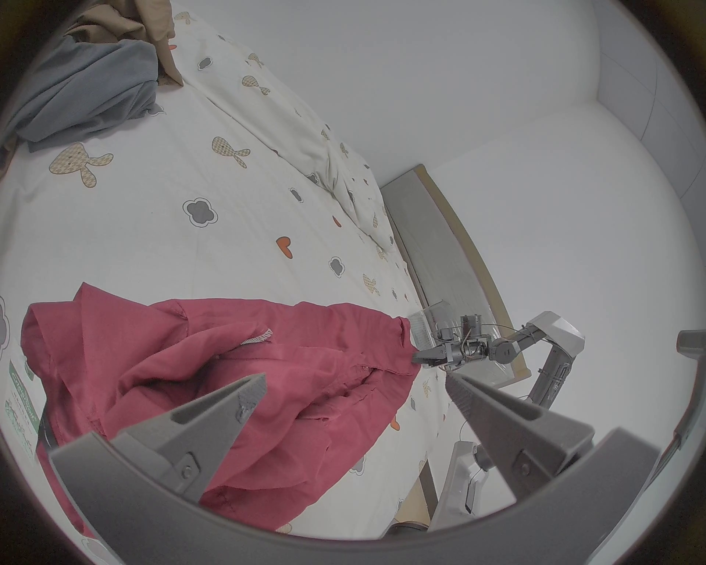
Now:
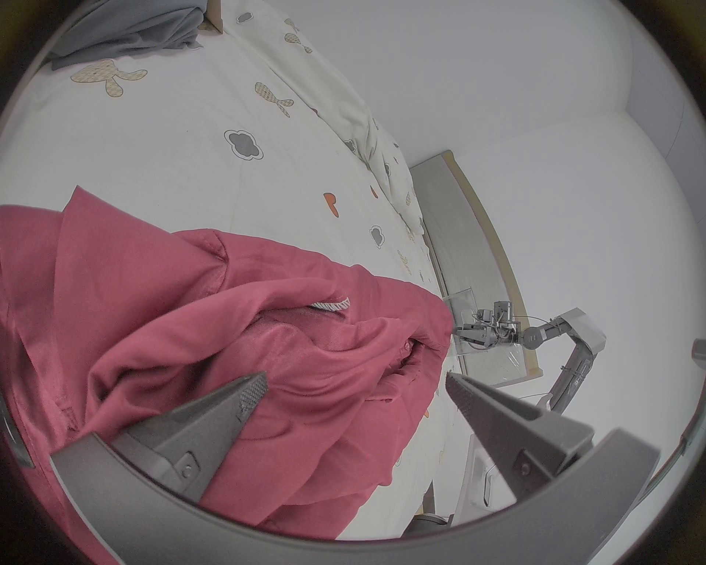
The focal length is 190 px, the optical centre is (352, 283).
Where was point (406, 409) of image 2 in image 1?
[358, 425]
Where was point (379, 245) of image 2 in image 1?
[339, 275]
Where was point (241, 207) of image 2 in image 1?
[199, 271]
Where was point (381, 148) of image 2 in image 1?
[344, 177]
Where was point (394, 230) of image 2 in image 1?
[360, 255]
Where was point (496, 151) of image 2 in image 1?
[467, 160]
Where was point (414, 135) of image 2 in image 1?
[384, 154]
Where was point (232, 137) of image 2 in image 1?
[189, 207]
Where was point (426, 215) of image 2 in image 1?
[402, 230]
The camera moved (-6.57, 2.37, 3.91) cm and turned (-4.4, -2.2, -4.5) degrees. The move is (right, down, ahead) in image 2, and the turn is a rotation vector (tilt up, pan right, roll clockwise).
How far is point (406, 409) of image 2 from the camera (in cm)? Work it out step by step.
Same point in image 1: (358, 425)
Lens distortion: too large to triangulate
Depth ≈ 20.8 cm
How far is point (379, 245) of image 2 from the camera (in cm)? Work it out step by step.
Same point in image 1: (339, 275)
Lens distortion: small
Corrected for the turn = (339, 275) rotated by (4.4, 2.2, 4.5) degrees = (347, 260)
Parallax in x = 347 - 379 = -32 px
Pixels from centre = 347 - 352 = -5 px
Depth = (focal length * move right - pixels from centre * move ahead) / parallax = (190 * (-6.57) - (-5) * 3.91) / (-32) = (-1248.3 - (-19.55)) / (-32) = -1228.75 / (-32) = 38.4 cm
